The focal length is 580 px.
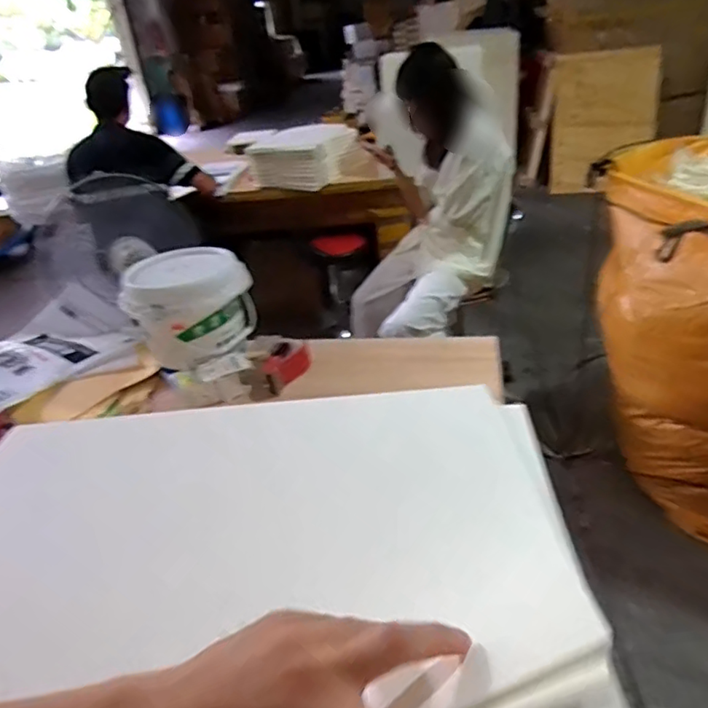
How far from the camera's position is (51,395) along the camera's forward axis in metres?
1.34

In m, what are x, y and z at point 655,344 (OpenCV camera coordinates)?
(0.805, -0.024, 1.540)

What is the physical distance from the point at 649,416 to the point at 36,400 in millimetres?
1621

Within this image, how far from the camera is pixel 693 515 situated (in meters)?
1.72

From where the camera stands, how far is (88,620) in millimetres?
793

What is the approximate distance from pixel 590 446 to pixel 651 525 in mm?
316

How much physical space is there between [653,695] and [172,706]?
1.51 metres

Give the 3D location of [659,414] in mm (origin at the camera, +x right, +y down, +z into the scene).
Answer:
(874, 172, 1648)

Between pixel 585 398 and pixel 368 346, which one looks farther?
pixel 585 398

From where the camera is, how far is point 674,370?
1.54 m

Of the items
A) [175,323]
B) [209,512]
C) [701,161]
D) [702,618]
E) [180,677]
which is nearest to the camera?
[180,677]

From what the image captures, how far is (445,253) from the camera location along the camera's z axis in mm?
2007

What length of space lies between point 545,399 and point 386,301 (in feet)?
2.30

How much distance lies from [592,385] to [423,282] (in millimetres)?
713

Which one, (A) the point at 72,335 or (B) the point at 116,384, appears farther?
(A) the point at 72,335

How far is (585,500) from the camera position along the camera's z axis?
6.519 feet

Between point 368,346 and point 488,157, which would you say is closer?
point 368,346

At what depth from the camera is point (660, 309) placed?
4.918 ft

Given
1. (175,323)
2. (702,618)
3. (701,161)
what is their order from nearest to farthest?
(175,323), (702,618), (701,161)

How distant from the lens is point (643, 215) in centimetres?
158.4

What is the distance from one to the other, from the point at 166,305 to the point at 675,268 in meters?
1.24

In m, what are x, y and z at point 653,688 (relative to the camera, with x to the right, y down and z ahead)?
(0.727, 0.814, 1.402)

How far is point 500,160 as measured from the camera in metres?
1.81
